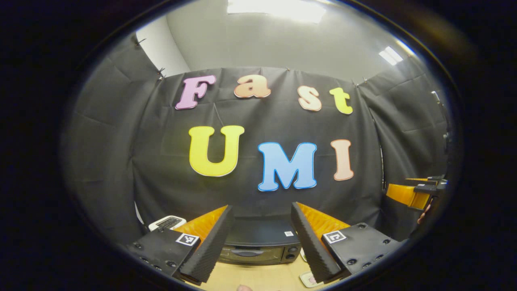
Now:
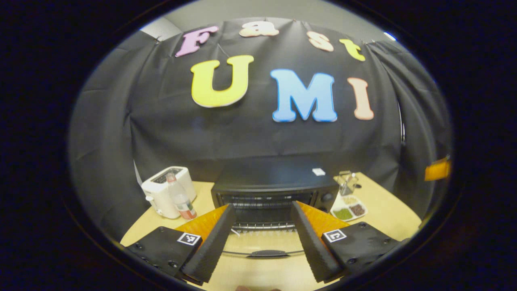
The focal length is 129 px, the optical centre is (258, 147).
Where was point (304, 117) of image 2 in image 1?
[286, 187]
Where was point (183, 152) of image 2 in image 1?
[181, 204]
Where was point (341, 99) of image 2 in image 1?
[322, 164]
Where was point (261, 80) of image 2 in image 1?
[250, 153]
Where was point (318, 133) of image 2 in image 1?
[299, 198]
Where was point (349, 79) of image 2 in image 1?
[332, 142]
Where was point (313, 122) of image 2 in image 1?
[294, 190]
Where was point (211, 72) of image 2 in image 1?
[207, 140]
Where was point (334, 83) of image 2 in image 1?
[316, 150]
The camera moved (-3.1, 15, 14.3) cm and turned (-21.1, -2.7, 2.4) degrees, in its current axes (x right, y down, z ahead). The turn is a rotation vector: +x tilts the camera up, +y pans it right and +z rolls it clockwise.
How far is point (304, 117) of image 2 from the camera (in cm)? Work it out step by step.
Same point in image 1: (286, 187)
Lens distortion: too large to triangulate
Estimated depth ≈ 61.4 cm
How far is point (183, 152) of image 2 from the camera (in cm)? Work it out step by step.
Same point in image 1: (181, 204)
Lens distortion: too large to triangulate
Estimated depth ≈ 63.7 cm
